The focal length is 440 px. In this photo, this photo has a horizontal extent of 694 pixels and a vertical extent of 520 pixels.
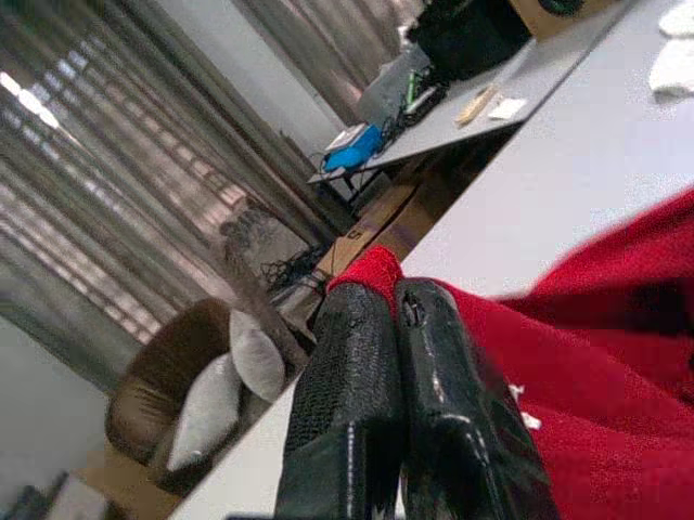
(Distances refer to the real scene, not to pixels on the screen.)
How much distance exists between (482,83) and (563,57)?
0.902 feet

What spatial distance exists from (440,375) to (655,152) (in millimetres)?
500

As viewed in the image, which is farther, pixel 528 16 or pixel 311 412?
pixel 528 16

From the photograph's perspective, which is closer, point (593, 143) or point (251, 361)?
point (593, 143)

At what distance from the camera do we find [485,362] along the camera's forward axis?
6.7cm

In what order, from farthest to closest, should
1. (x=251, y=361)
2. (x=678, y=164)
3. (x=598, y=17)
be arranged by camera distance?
(x=251, y=361) → (x=598, y=17) → (x=678, y=164)

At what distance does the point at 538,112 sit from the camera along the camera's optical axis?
73.6 cm

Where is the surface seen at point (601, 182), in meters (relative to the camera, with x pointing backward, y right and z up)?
(-0.475, 0.274, 0.085)

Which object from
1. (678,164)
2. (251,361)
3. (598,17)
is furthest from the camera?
(251,361)

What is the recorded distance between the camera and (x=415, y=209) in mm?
1294

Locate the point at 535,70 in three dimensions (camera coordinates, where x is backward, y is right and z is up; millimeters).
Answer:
(-869, 370, 379)

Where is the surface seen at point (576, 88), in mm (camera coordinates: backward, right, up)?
(-693, 361, 275)

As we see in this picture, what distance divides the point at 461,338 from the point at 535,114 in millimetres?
779

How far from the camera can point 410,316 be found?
7.4cm

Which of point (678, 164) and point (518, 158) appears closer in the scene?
point (678, 164)

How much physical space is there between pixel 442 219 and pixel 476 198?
0.065m

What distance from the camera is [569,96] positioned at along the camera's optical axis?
688mm

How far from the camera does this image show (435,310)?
0.242ft

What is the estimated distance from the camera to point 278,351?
4.144 ft

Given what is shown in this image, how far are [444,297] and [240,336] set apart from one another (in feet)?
4.195

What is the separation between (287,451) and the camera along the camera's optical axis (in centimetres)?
5.9

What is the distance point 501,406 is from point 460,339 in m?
0.011

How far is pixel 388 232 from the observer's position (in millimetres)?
1293
